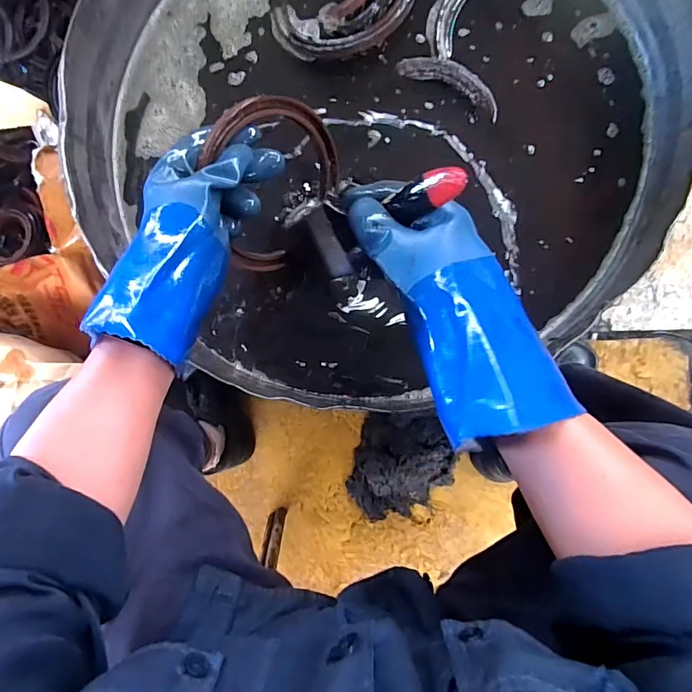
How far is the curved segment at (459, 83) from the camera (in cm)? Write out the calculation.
Edges: (398, 61), (497, 112)
Physical size ≈ 11.5 cm
Size in pixels = sqrt((497 - 398)^2 + (112 - 61)^2) = 111 px
Focal length ≈ 450 px
Depth = focal length * physical size / size in pixels = 450 * 11.5 / 111 = 46.6 cm
